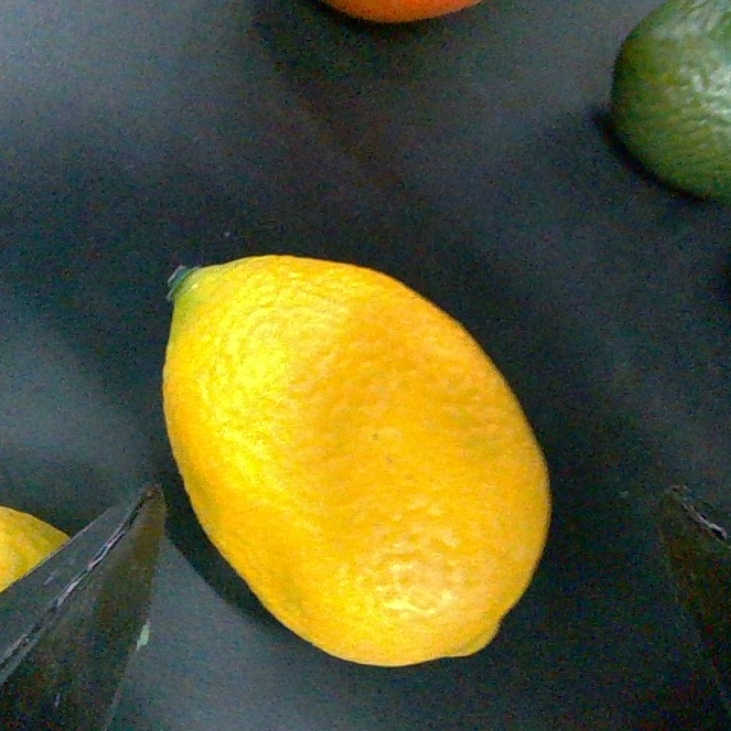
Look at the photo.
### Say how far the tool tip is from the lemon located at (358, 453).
1.4 centimetres

